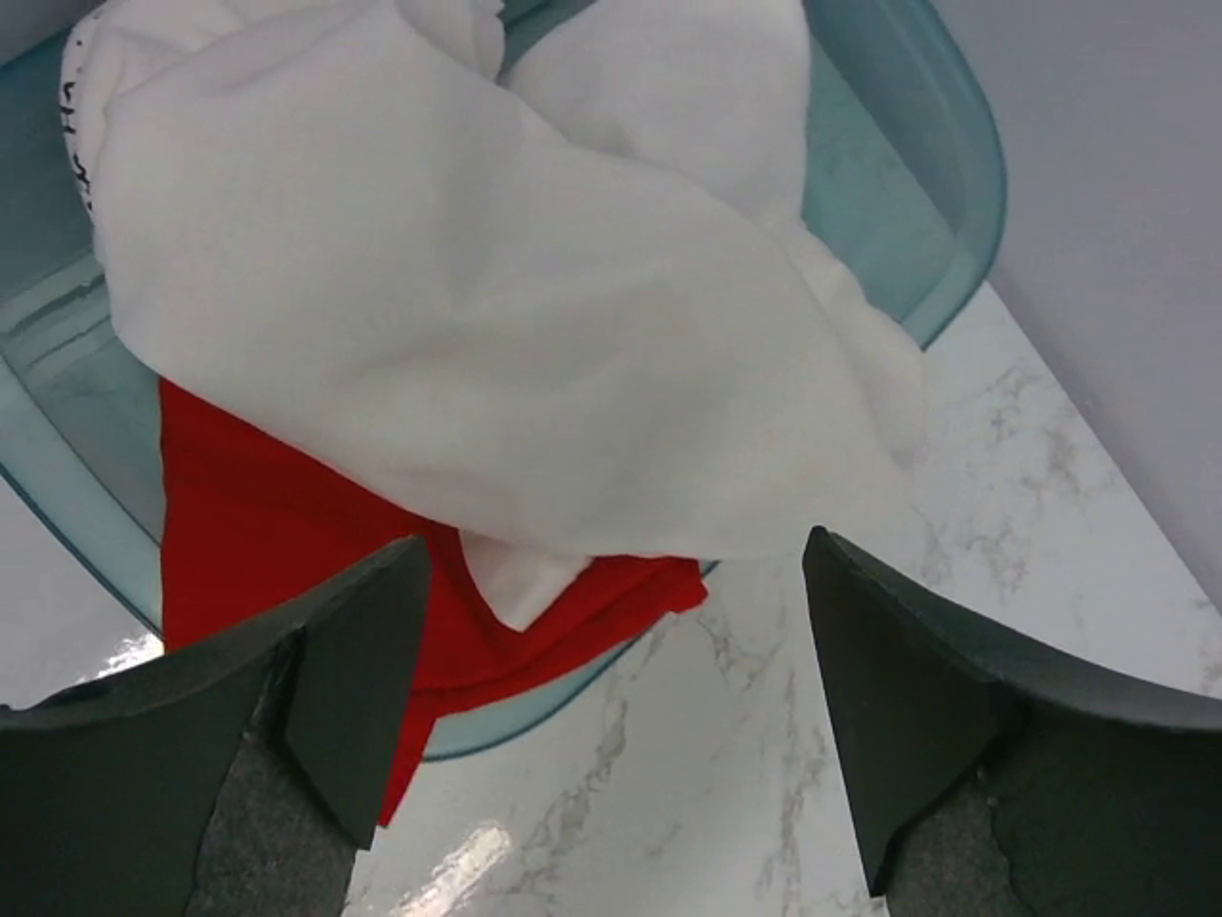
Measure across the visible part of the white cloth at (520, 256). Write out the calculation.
Actual span ~ 22.1 cm
Edge pixels: (145, 361), (798, 179)
Span in pixels = sqrt((798 - 145)**2 + (361 - 179)**2) = 678 px
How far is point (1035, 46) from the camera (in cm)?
31.3
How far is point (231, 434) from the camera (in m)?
0.25
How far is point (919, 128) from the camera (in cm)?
37.7
